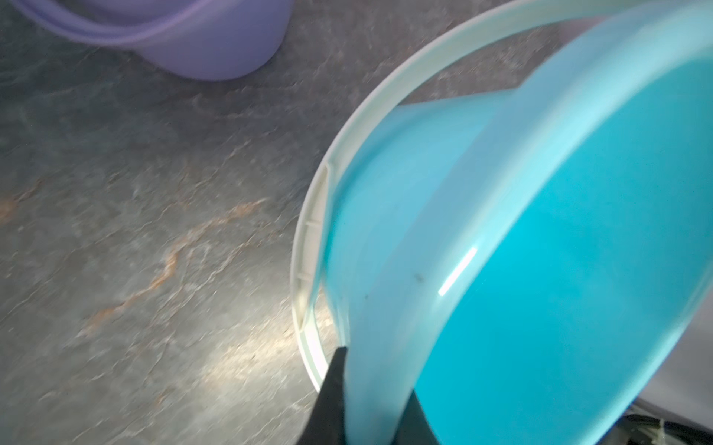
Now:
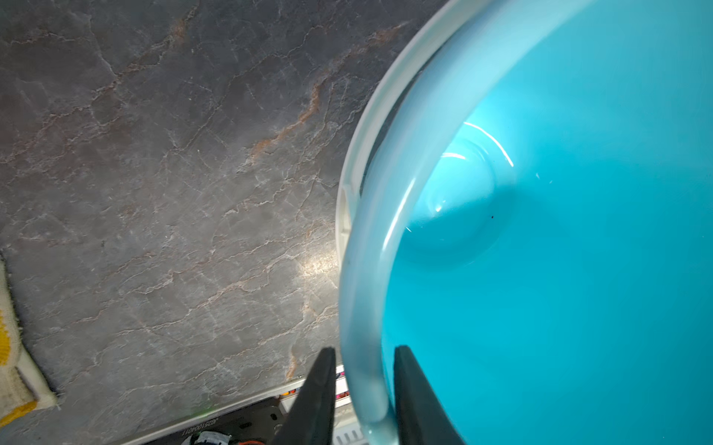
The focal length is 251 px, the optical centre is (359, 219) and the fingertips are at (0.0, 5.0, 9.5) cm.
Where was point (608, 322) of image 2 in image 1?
out of view
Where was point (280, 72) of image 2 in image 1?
[132, 243]
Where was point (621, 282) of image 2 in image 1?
out of view
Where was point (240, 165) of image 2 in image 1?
[70, 339]
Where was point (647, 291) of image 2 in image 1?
out of view
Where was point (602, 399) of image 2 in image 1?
out of view
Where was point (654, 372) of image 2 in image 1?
out of view
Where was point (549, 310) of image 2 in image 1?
out of view
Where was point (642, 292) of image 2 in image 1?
out of view
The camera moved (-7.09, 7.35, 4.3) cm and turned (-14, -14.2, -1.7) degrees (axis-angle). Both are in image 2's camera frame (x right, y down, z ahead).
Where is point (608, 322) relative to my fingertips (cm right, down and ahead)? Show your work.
Match in image 1: out of view, so can't triangulate
Depth ≈ 13.4 cm
Right of the camera ≈ 13.3 cm
Down from the camera ≈ 5.2 cm
Offset = (right, down, depth) − fingertips = (13.3, 5.2, 13.4) − (0.0, 5.0, 9.5) = (13.3, 0.2, 3.9) cm
Is that point where the fingertips would close? no
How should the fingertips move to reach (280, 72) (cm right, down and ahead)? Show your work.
Match in image 1: (132, 243)
Lens distortion: small, but non-square pixels can throw off triangulation
Depth ≈ 21.3 cm
Right of the camera ≈ -6.7 cm
Down from the camera ≈ -11.7 cm
Offset = (right, down, depth) − fingertips = (-6.7, -11.7, 21.3) − (0.0, 5.0, 9.5) = (-6.7, -16.7, 11.8) cm
Is that point where the fingertips would close? no
